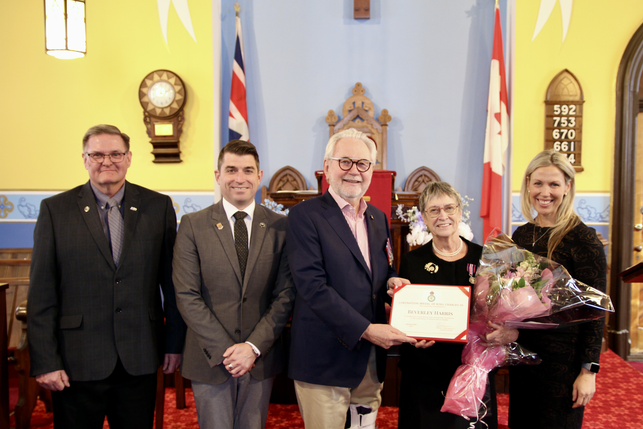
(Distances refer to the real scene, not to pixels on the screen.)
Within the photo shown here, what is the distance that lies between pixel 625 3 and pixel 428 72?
208cm

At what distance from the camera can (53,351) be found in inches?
62.9

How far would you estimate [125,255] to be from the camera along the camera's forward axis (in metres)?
1.68

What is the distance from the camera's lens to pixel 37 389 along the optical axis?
2.40 meters

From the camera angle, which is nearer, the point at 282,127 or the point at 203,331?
the point at 203,331

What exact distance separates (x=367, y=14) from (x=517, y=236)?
348 cm

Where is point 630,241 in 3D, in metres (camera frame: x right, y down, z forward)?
(3.14, 0.28, 4.05)

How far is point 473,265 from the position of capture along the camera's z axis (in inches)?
63.0

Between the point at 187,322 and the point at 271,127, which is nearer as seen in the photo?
the point at 187,322

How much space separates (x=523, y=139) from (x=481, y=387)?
3574mm

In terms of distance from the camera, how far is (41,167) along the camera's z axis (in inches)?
181

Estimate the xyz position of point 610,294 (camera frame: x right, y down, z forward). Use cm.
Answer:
(301, 83, 414)

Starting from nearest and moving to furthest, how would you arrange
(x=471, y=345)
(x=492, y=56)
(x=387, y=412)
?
(x=471, y=345) < (x=387, y=412) < (x=492, y=56)

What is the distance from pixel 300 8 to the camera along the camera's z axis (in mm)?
4488

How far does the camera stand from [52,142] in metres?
4.59

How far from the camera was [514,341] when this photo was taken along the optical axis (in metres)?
1.58

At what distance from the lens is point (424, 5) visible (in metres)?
4.40

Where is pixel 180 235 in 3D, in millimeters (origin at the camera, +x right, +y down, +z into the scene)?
(-595, 90, 1679)

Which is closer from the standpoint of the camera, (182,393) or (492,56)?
(182,393)

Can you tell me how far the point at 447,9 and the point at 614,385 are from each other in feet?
12.9

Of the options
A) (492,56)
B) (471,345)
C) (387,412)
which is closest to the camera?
(471,345)

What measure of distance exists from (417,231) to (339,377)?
6.13ft

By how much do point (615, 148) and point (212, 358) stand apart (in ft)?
14.7
